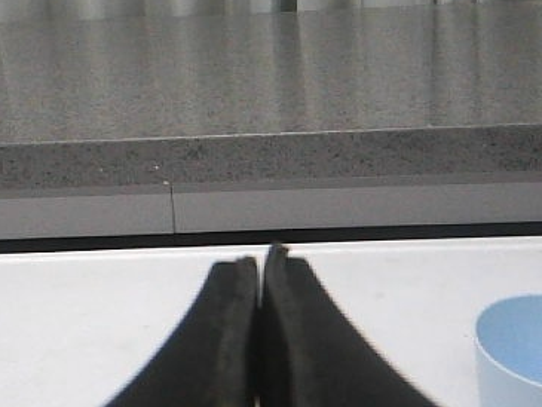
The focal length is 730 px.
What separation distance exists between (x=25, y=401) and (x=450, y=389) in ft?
0.801

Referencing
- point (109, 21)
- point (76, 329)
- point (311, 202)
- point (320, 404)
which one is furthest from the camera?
point (109, 21)

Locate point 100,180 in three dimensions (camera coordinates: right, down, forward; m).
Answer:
(-0.137, -0.018, 0.582)

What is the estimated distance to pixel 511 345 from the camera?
0.368 m

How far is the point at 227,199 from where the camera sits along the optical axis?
597 millimetres

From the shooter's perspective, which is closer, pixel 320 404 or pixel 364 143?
pixel 320 404

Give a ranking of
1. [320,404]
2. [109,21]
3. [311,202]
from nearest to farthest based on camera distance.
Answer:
[320,404], [311,202], [109,21]

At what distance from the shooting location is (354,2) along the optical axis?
3.851ft

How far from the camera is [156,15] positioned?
45.87 inches

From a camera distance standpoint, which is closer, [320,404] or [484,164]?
[320,404]

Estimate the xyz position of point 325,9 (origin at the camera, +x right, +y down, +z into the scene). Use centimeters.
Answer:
(8.9, -31.2, 115.4)

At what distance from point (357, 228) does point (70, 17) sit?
29.81 inches

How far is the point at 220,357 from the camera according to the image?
9.0 centimetres

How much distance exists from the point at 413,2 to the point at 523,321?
860mm

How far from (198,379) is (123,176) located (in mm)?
510

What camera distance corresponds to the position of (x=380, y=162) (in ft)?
1.870

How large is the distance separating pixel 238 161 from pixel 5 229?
20.5 centimetres

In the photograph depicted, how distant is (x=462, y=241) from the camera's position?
593mm

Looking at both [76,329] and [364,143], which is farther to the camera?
[364,143]

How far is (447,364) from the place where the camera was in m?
0.451

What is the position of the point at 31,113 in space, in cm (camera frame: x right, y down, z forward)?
(-21.5, -8.1, 64.8)

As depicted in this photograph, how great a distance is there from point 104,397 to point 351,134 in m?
0.262

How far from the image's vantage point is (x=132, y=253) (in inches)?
23.52
